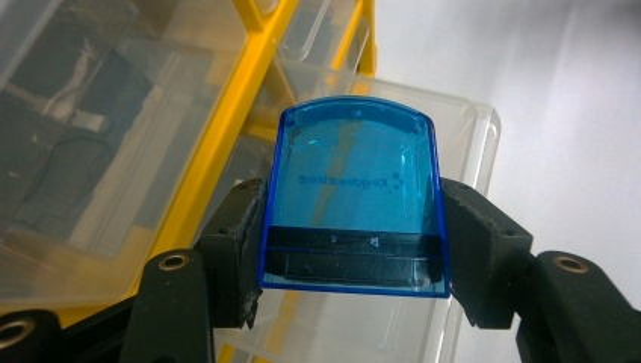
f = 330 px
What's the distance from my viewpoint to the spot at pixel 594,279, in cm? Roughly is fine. 6 centimeters
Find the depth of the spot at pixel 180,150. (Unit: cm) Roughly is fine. 12 centimeters
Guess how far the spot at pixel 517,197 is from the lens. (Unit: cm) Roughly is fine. 31 centimeters
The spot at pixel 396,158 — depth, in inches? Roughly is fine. 4 inches
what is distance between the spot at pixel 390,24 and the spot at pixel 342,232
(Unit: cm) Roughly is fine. 38 centimeters
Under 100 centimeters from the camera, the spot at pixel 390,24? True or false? True
